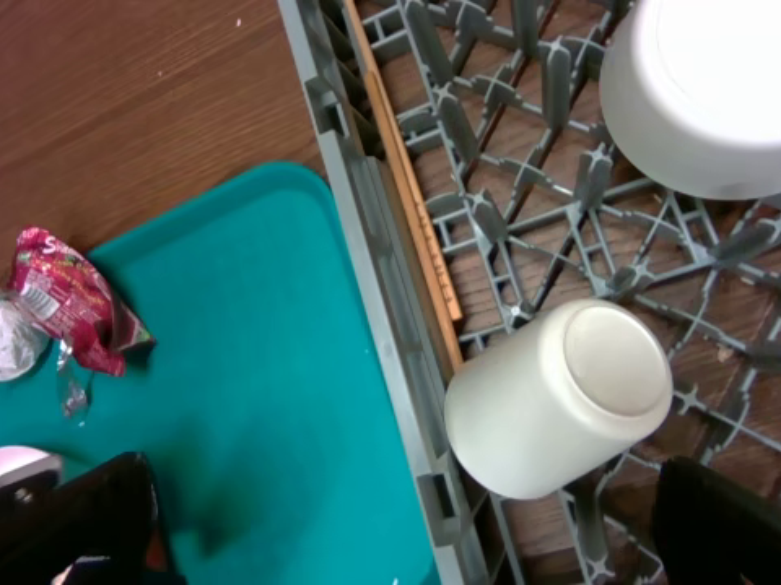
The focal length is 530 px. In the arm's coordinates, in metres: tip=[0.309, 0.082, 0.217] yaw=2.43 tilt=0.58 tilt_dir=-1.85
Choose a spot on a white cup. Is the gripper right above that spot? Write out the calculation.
White cup: pixel (554, 398)
Spot straight below the gripper: (483, 403)
Error right in the picture ~ 0.027 m
Error up in the picture ~ 0.004 m
Picture right, in the arm's axes = (cos(yaw), sin(yaw)) = (cos(2.43), sin(2.43)) = (-0.757, 0.653)
Picture up, in the arm's axes = (-sin(yaw), cos(yaw)) = (-0.653, -0.757)
Move = error right * picture right + error up * picture up = 0.027 * (-0.757, 0.653) + 0.004 * (-0.653, -0.757) = (-0.023, 0.015) m
Goal = tip + move = (0.309, 0.082) + (-0.023, 0.015) = (0.286, 0.097) m
Length of the move = sqrt((-0.023)**2 + 0.015**2) = 0.027 m
Lined up (within 0.02 m)? 0.027 >= 0.02, so no
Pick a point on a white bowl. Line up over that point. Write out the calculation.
White bowl: pixel (750, 82)
Spot straight below the gripper: (483, 403)
Error right in the picture ~ 0.104 m
Error up in the picture ~ 0.126 m
Picture right, in the arm's axes = (cos(yaw), sin(yaw)) = (cos(2.43), sin(2.43)) = (-0.757, 0.653)
Picture up, in the arm's axes = (-sin(yaw), cos(yaw)) = (-0.653, -0.757)
Move = error right * picture right + error up * picture up = 0.104 * (-0.757, 0.653) + 0.126 * (-0.653, -0.757) = (-0.161, -0.027) m
Goal = tip + move = (0.309, 0.082) + (-0.161, -0.027) = (0.148, 0.055) m
Length of the move = sqrt((-0.161)**2 + (-0.027)**2) = 0.163 m
Lined up before the move (within 0.02 m)? 0.163 >= 0.02, so no
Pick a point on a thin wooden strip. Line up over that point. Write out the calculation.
Thin wooden strip: pixel (407, 194)
Spot straight below the gripper: (483, 403)
Error right in the picture ~ -0.053 m
Error up in the picture ~ 0.111 m
Picture right, in the arm's axes = (cos(yaw), sin(yaw)) = (cos(2.43), sin(2.43)) = (-0.757, 0.653)
Picture up, in the arm's axes = (-sin(yaw), cos(yaw)) = (-0.653, -0.757)
Move = error right * picture right + error up * picture up = -0.053 * (-0.757, 0.653) + 0.111 * (-0.653, -0.757) = (-0.032, -0.119) m
Goal = tip + move = (0.309, 0.082) + (-0.032, -0.119) = (0.277, -0.037) m
Length of the move = sqrt((-0.032)**2 + (-0.119)**2) = 0.123 m
Lined up before the move (within 0.02 m)? 0.123 >= 0.02, so no
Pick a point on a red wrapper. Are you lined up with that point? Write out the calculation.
Red wrapper: pixel (65, 301)
Spot straight below the gripper: (483, 403)
Error right in the picture ~ -0.310 m
Error up in the picture ~ 0.050 m
Picture right, in the arm's axes = (cos(yaw), sin(yaw)) = (cos(2.43), sin(2.43)) = (-0.757, 0.653)
Picture up, in the arm's axes = (-sin(yaw), cos(yaw)) = (-0.653, -0.757)
Move = error right * picture right + error up * picture up = -0.310 * (-0.757, 0.653) + 0.050 * (-0.653, -0.757) = (0.202, -0.240) m
Goal = tip + move = (0.309, 0.082) + (0.202, -0.240) = (0.511, -0.158) m
Length of the move = sqrt(0.202**2 + (-0.240)**2) = 0.314 m
Lined up (within 0.02 m)? 0.314 >= 0.02, so no
